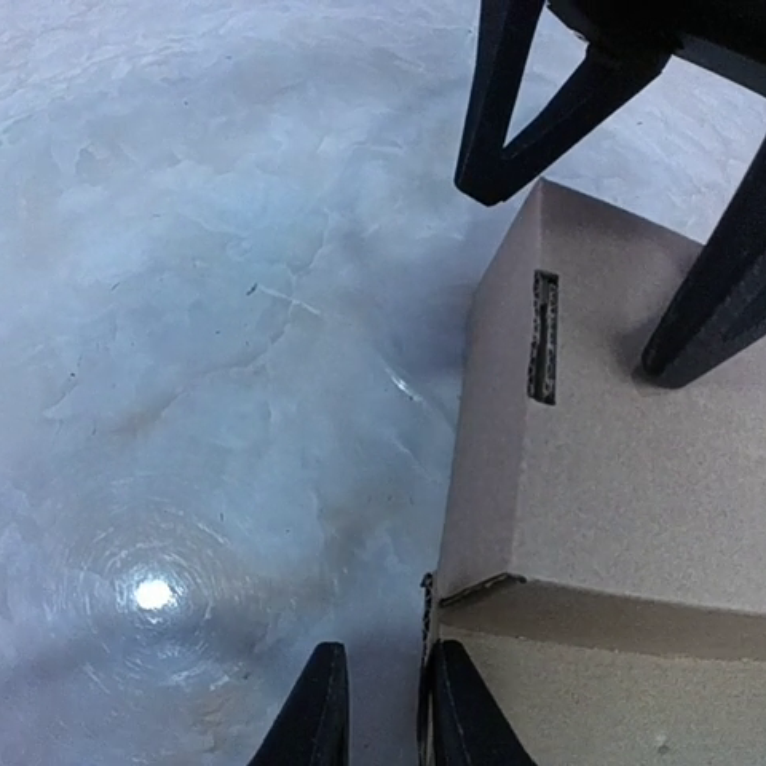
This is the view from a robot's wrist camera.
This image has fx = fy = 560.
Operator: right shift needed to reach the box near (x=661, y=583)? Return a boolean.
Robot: True
